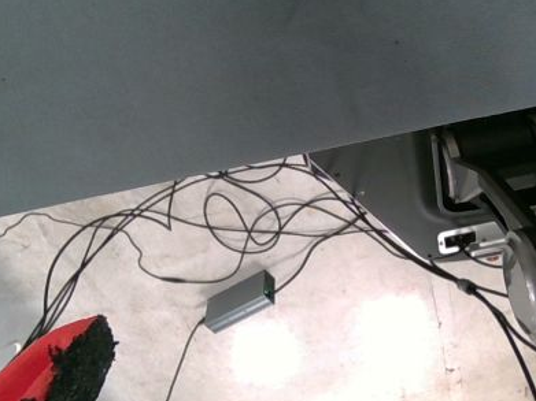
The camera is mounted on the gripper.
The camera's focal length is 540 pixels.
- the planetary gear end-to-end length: not in this picture
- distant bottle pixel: not visible
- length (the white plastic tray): white plastic tray not visible
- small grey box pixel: (239,300)
